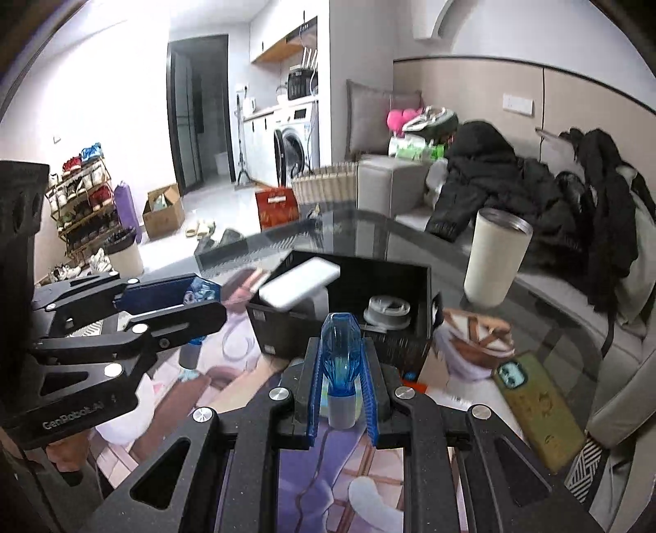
Estimate the true distance between the spot at pixel column 240, row 157 and the spot at pixel column 142, row 183. Use metres. Answer in JSON. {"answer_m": 1.30}
i need the depth for the spot at pixel column 388, row 124
Use metres. Answer in JSON. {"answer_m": 1.18}
How far does the spot at pixel column 487, row 279 lie from the point of view of this shot (metres)? Answer in JSON. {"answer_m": 0.30}
What's the camera depth reading for the spot at pixel column 168, row 157 (metres)? Answer in JSON. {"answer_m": 1.70}
What's the z-distance of the spot at pixel column 240, row 157 from the camera (metres)? Answer in JSON. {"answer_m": 2.62}
I wonder if the spot at pixel column 142, row 183 is further away from the camera than the spot at pixel column 467, row 358. Answer in JSON. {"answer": true}
How far away does the spot at pixel column 171, row 193 sit from the point where this was shot (metres)? Answer in JSON. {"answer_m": 1.72}
